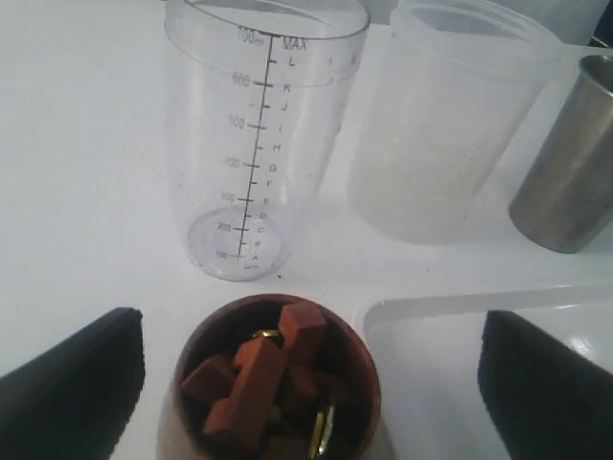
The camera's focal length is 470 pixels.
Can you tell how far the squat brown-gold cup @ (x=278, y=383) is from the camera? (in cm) The depth is 14.9 cm.
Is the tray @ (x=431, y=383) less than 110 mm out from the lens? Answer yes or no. no
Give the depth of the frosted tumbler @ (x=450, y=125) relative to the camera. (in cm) Around 26.8 cm.
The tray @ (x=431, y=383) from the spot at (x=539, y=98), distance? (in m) Roughly 0.481 m in a straight line.
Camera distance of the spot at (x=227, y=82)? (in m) Its depth is about 0.183 m.
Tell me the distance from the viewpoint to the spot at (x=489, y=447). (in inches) The camera is 9.0 in from the spot at (x=489, y=447).
